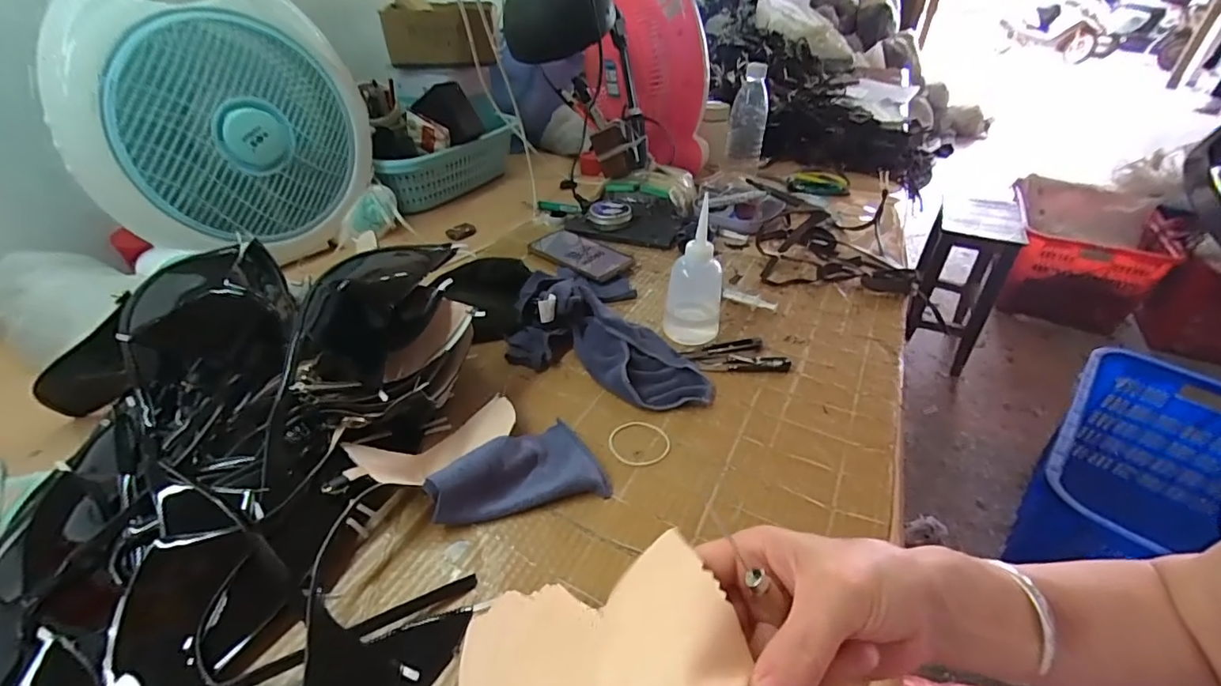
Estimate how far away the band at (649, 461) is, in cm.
49.5
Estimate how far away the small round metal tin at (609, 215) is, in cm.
83.8
